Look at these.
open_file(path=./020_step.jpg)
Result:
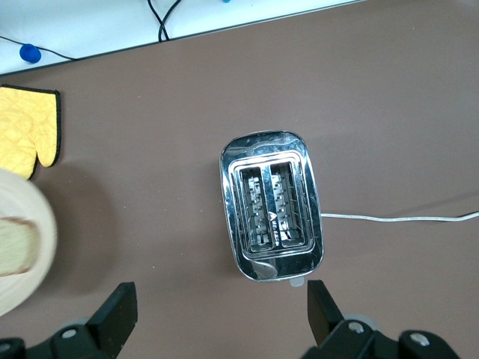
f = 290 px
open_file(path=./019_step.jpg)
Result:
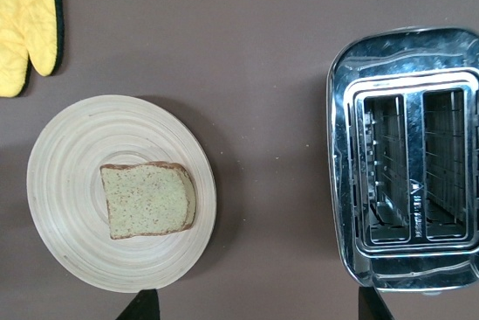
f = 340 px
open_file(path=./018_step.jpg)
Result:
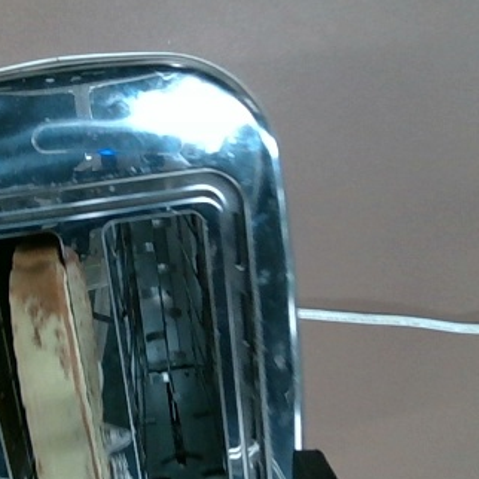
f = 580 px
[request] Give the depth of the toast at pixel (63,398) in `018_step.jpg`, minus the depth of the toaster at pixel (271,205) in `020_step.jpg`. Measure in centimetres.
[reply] -28.7 cm
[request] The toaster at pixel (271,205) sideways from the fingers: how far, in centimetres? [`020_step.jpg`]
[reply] right: 6.4 cm
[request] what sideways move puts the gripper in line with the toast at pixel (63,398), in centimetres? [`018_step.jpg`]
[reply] left: 2.2 cm
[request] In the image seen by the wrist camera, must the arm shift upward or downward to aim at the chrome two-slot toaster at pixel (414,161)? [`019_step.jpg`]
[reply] up
